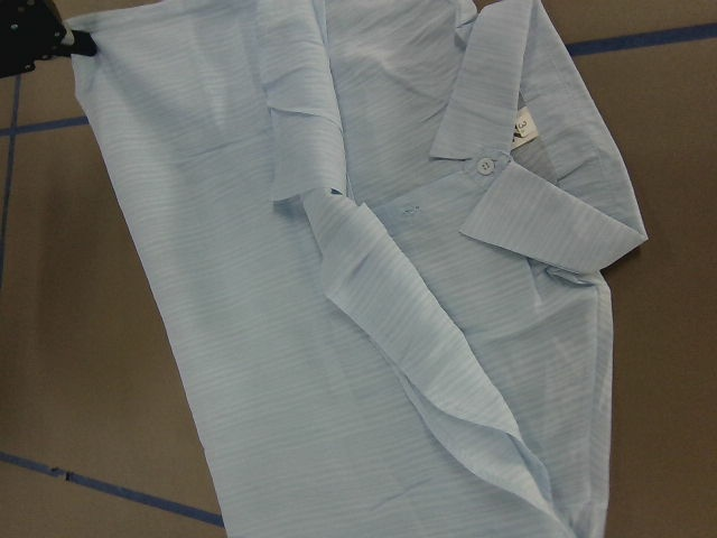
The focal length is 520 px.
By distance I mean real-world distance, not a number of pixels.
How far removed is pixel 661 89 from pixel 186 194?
1.276ft

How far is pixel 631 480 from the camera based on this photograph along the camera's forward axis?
0.337 meters

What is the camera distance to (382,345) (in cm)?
38.6

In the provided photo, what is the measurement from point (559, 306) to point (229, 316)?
0.889 feet

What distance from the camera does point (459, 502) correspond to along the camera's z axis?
372 millimetres

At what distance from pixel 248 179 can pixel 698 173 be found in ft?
1.125

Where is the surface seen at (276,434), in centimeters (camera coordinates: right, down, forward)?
(-6.9, 13.8, 42.7)

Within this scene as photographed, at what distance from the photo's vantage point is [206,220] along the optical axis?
46.9cm

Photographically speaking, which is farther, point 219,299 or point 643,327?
point 219,299

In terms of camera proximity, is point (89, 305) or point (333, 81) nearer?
point (333, 81)

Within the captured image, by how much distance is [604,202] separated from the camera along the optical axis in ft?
1.154

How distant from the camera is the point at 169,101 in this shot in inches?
18.92

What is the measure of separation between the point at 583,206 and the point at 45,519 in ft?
2.030

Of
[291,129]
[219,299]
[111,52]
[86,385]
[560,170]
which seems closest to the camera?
[560,170]

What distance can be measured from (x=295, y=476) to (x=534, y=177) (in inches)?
11.69

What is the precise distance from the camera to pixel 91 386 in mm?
542

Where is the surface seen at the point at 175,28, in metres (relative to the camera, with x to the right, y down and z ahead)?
(-0.175, -0.226, 0.490)

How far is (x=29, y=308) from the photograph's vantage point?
1.945 feet

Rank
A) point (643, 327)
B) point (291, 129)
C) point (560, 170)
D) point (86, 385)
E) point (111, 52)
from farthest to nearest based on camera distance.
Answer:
point (86, 385), point (111, 52), point (291, 129), point (560, 170), point (643, 327)

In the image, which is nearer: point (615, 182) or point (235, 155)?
point (615, 182)

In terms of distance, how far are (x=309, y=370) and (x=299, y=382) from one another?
1.4cm

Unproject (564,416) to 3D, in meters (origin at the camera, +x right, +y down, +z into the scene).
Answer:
(0.138, 0.101, 0.351)

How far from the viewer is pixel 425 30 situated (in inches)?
16.41
